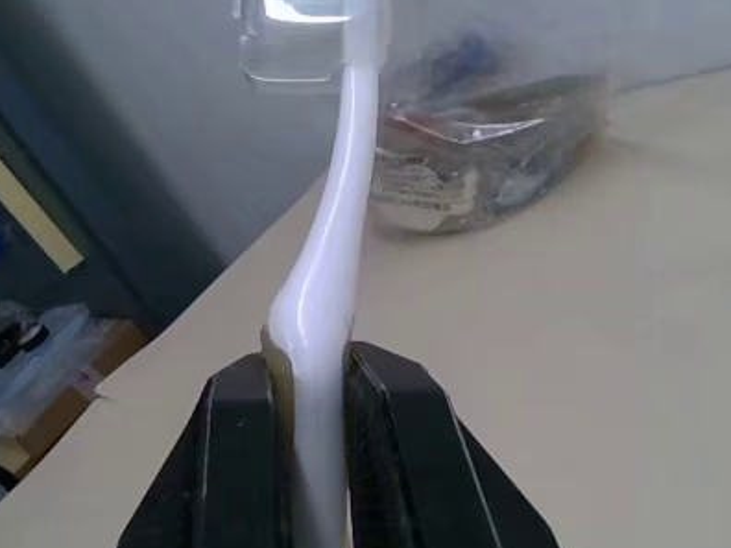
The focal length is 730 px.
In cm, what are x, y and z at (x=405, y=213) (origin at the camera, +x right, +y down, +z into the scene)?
(3.0, -4.7, 58.5)

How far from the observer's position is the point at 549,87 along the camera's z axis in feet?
1.758

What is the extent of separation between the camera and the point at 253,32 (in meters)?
0.132

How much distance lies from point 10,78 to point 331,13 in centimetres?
94.0

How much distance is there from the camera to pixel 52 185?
37.64 inches

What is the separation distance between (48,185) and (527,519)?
0.999m

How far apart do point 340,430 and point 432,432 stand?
20mm

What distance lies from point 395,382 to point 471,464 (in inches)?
0.51

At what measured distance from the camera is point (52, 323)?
44.97 inches

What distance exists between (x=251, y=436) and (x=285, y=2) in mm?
87

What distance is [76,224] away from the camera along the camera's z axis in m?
0.979

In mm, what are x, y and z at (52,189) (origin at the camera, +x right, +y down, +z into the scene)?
(-423, -117, 955)

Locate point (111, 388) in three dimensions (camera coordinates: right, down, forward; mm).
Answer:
(-231, 104, 637)

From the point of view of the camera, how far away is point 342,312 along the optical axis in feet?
0.310

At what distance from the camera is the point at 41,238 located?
3.208 ft

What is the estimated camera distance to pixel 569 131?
52.8 centimetres

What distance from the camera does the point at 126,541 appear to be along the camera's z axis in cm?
6.1
